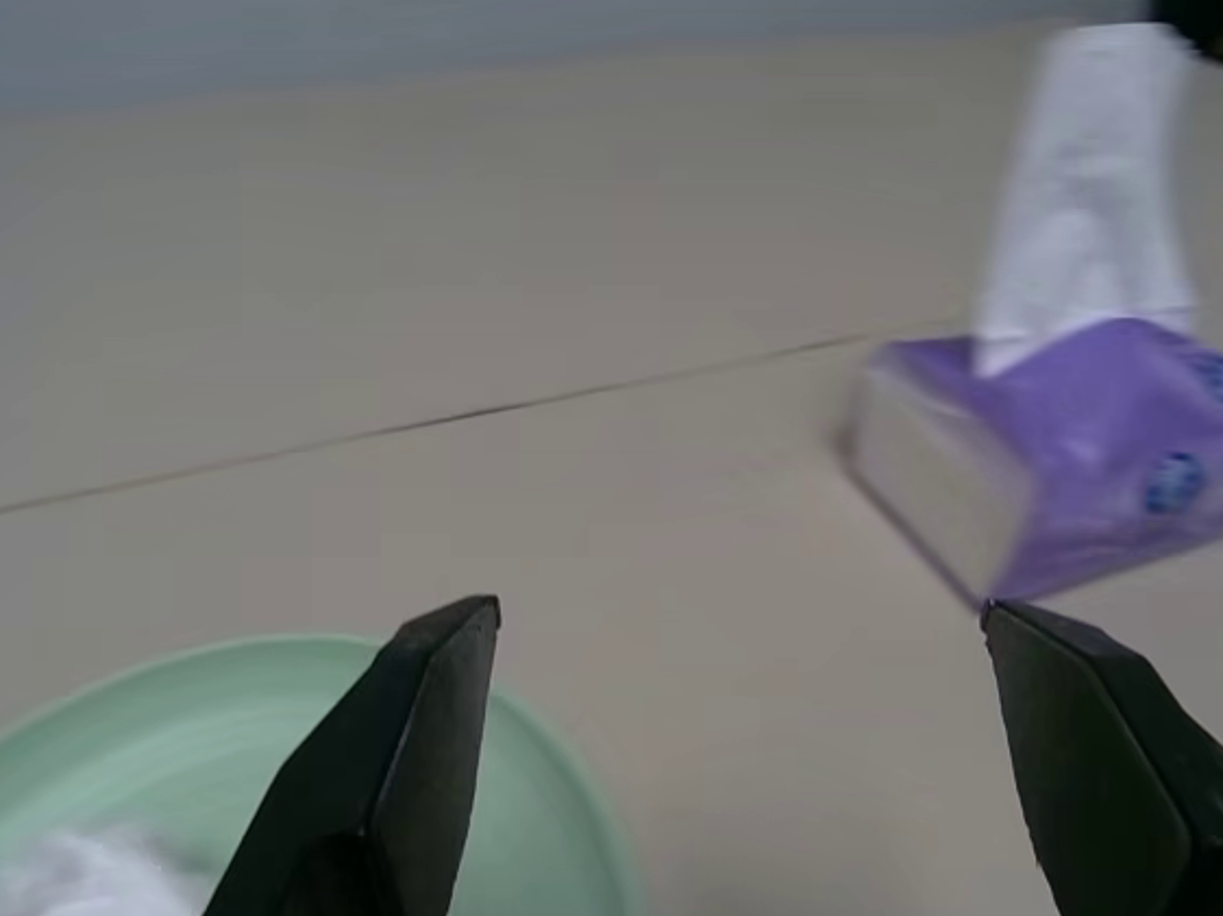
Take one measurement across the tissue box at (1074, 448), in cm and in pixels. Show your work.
Physical size ≈ 8.4 cm
Edge pixels: (1063, 338), (1088, 576)
Size in pixels = √((1088 - 1063)² + (576 - 338)²) = 239 px
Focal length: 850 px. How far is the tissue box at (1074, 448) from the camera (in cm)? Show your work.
Distance from the camera = focal length × physical size / size in pixels = 850 × 8.4 / 239 = 29.9 cm
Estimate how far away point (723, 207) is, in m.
0.56
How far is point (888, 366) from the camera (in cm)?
32.5
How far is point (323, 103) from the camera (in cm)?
71.2
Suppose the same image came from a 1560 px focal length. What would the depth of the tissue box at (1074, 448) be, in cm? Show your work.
Distance from the camera = focal length × physical size / size in pixels = 1560 × 8.4 / 239 = 54.8 cm
